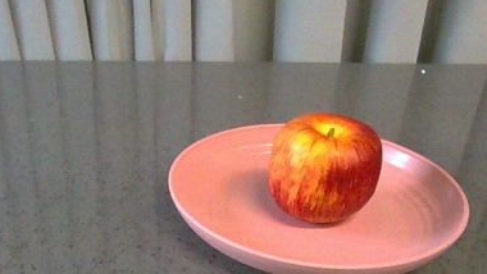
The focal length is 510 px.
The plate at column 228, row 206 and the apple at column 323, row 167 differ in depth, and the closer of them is the apple.
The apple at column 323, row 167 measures 6.8 cm across.
